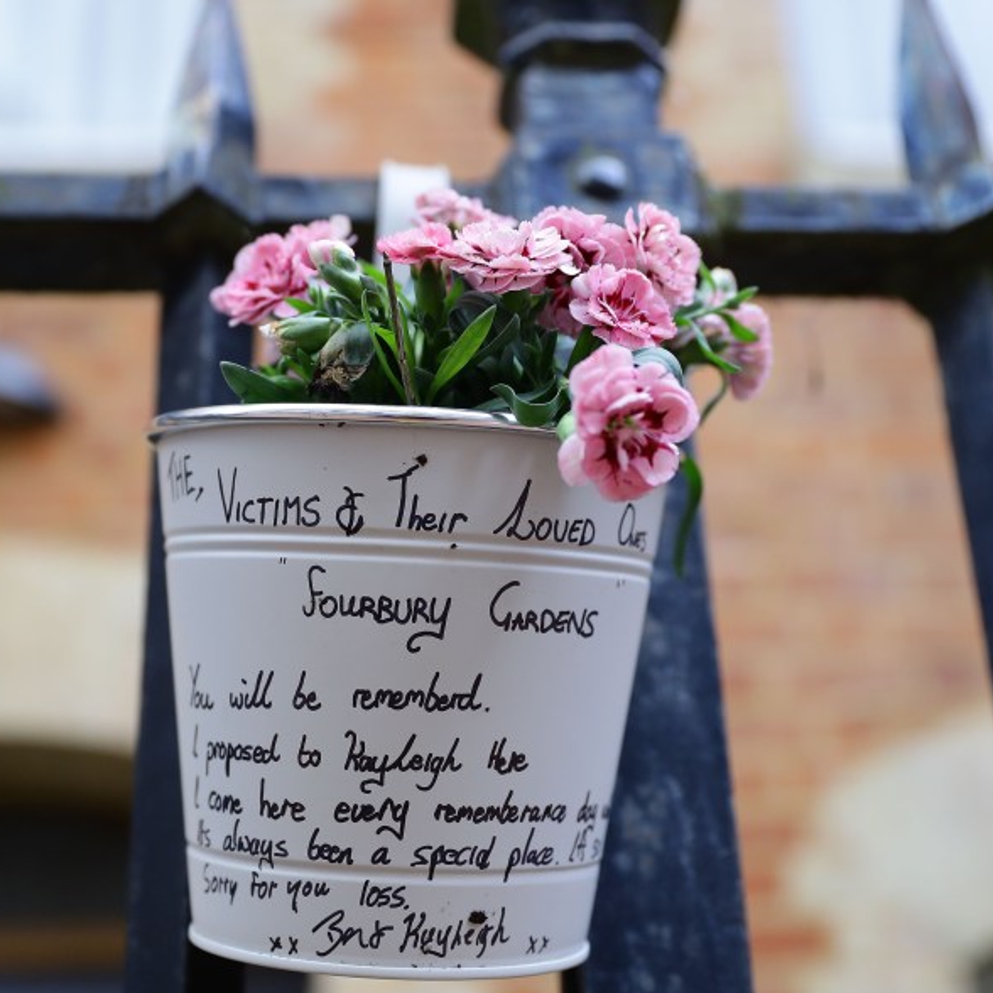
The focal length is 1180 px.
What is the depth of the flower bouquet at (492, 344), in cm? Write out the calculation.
Edge pixels: (210, 294), (700, 474)
Physical size ≈ 22.6 cm
Apparent size = √((700 − 210)² + (474 − 294)²) = 522 px
Distance = focal length × physical size / apparent size = 1180 × 22.6 / 522 = 51.1 cm
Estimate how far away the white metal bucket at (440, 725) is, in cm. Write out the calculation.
Edge pixels: (407, 408), (407, 978)
Physical size ≈ 23.8 cm
Apparent size = 978 − 408 = 570 px
Distance = focal length × physical size / apparent size = 1180 × 23.8 / 570 = 49.3 cm
